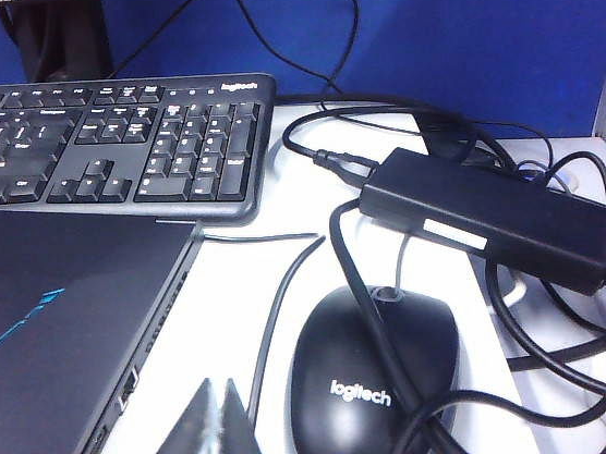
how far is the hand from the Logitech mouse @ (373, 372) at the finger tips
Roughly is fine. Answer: About 9 cm straight-line.
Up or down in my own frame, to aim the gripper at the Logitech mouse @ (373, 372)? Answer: Go down.
